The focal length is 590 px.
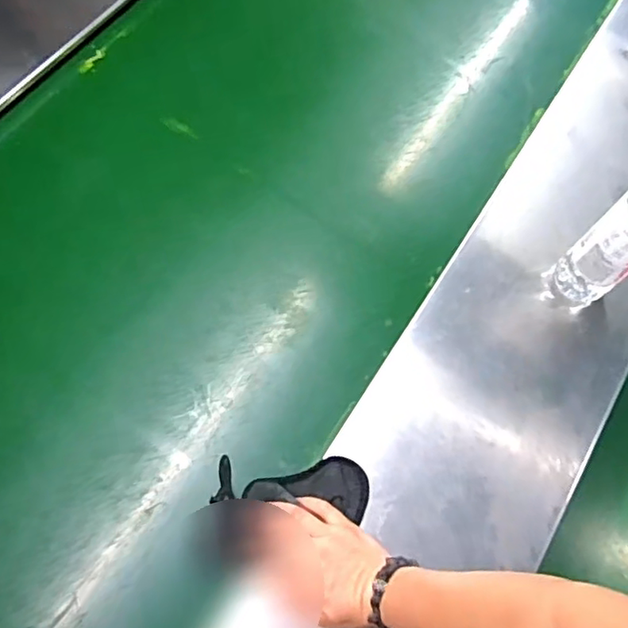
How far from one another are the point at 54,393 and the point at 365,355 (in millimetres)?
340

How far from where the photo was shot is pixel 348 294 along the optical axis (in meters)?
0.692

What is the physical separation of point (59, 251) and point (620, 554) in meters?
1.278

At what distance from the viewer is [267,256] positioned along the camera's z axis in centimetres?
69.5

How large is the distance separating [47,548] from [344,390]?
1.110ft

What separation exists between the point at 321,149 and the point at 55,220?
341 mm

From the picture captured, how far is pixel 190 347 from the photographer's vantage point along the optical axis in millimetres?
640

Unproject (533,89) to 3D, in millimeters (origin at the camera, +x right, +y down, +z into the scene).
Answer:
(312, -320, 839)

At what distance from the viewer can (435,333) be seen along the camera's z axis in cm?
66.9

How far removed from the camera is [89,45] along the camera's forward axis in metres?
0.789

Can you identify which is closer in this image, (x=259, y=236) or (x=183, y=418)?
(x=183, y=418)

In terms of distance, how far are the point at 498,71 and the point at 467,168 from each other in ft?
0.604

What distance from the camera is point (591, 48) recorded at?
2.847ft

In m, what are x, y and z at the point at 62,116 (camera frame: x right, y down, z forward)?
(-0.313, -0.246, 0.729)

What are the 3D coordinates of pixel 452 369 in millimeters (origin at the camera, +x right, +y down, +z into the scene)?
(154, 62, 654)

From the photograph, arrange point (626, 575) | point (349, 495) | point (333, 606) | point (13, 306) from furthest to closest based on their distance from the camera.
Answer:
point (626, 575) > point (13, 306) > point (349, 495) > point (333, 606)

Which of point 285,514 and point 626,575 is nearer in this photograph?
point 285,514

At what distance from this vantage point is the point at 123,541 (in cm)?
57.0

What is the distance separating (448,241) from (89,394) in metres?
0.452

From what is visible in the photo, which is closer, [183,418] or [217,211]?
[183,418]

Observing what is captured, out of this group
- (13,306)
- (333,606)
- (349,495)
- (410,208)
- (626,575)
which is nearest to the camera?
(333,606)

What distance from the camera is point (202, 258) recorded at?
672mm

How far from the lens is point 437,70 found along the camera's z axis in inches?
33.05
